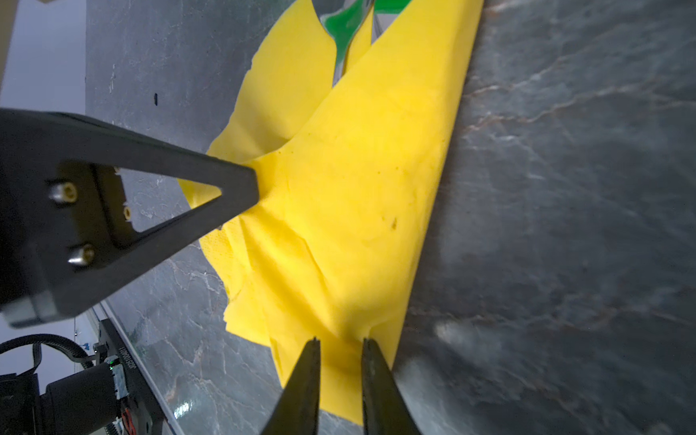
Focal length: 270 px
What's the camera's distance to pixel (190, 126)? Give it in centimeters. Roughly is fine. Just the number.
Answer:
20
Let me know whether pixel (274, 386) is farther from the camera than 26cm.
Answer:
no
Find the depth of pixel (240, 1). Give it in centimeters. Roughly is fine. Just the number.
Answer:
16
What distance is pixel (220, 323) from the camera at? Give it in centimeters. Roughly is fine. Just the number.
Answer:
19
